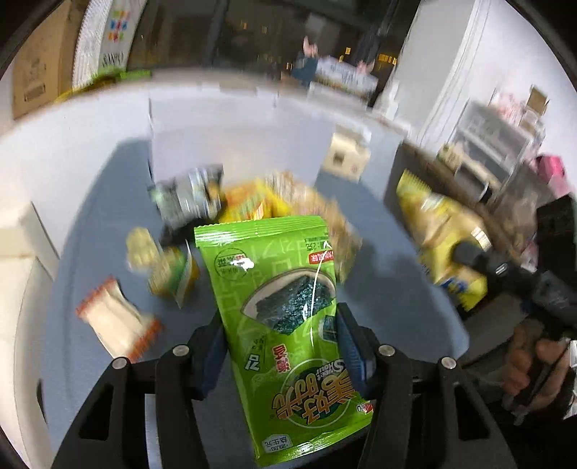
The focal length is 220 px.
For the log: distance between pixel (277, 358) and pixel (155, 105)?
[A] 12 inches
[B] 18 inches
[C] 8 inches
[B]
For the log: distance between pixel (340, 194) and pixel (442, 113)?
[A] 39 inches
[B] 25 inches
[B]
For the log: distance between pixel (258, 61) and pixel (259, 346)?
[A] 22 inches
[B] 43 inches
[B]
What depth would a depth sensor at the camera report for pixel (259, 346)?
[A] 12 inches
[B] 4 inches
[C] 7 inches
[D] 2 inches
[B]
Camera-to-pixel (339, 286) range?
[A] 19 inches
[B] 10 inches
[B]
Report the depth value at pixel (277, 358).
[A] 13 inches
[B] 9 inches
[C] 4 inches
[D] 6 inches
[C]
